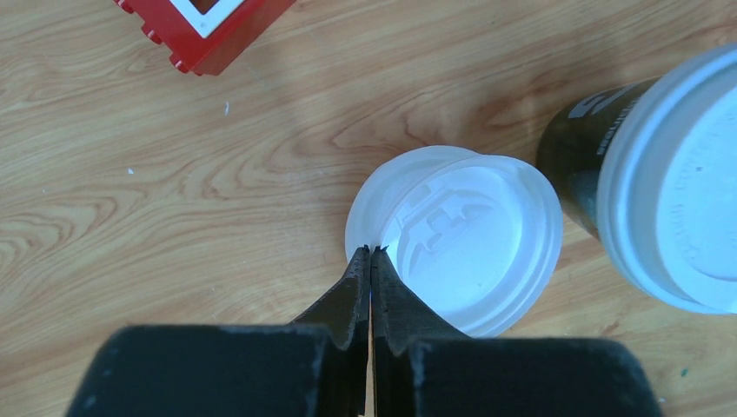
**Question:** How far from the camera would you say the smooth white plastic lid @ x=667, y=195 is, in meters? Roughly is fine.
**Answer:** It's 0.11 m away.

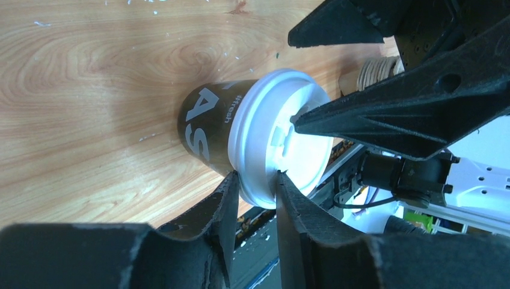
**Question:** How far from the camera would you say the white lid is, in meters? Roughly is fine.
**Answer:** It's 0.14 m away.

